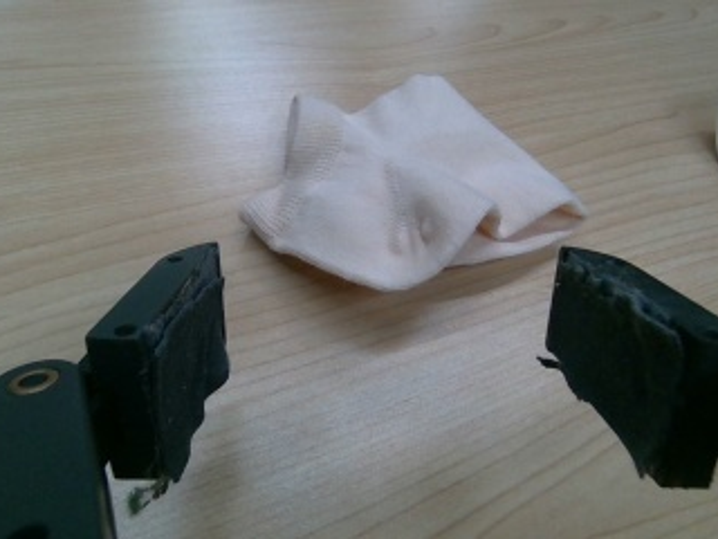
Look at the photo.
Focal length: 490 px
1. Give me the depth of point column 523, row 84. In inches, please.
10 in
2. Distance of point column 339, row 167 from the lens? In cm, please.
16 cm
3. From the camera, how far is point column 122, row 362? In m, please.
0.06 m
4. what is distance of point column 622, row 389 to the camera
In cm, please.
8 cm
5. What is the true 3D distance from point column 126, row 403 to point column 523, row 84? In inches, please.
9 in
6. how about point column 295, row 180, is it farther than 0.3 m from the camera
no
